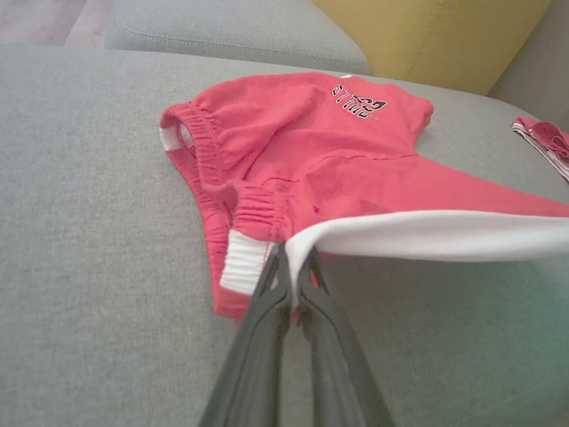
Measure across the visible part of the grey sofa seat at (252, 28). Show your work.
Actual span ≈ 51.5 cm
Endpoints: (112, 14), (350, 38)
Span in the image = √((350 − 112)² + (38 − 14)²) = 239 px
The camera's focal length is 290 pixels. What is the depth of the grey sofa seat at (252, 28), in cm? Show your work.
Distance = focal length × actual span ÷ span in the image = 290 × 51.5 ÷ 239 = 62.5 cm
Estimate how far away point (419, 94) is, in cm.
45.8
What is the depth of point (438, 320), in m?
0.20
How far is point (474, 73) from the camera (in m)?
0.67
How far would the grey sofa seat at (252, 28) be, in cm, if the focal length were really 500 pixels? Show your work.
Distance = focal length × actual span ÷ span in the image = 500 × 51.5 ÷ 239 = 107.7 cm
